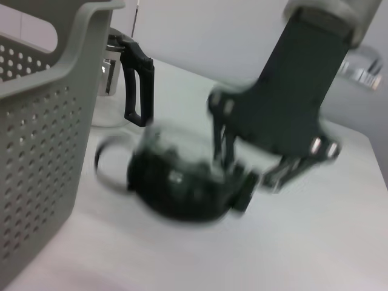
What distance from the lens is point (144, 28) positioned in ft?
2.881

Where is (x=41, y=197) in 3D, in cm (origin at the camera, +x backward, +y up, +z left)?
(-25.4, -3.4, 10.1)

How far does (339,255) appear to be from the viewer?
0.400 metres

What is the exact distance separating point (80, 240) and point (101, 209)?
4.7cm

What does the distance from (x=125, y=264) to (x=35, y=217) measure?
0.088 meters

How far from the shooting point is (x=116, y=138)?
1.626 ft

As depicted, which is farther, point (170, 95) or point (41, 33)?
point (170, 95)

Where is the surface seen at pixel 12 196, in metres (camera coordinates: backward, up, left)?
(-0.220, -0.029, 0.104)

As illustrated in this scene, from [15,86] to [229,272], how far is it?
0.241m

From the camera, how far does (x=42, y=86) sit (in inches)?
8.17

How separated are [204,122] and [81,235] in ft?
1.138

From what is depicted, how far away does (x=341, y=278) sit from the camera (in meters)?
0.366

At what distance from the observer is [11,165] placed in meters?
0.208

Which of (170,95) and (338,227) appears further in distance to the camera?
(170,95)

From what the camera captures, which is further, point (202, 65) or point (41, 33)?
point (202, 65)

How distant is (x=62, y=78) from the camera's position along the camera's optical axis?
223 millimetres

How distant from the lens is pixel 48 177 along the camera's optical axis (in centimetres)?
25.4

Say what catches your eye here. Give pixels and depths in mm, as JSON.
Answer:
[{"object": "black handle", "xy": [130, 81], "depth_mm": 485}]
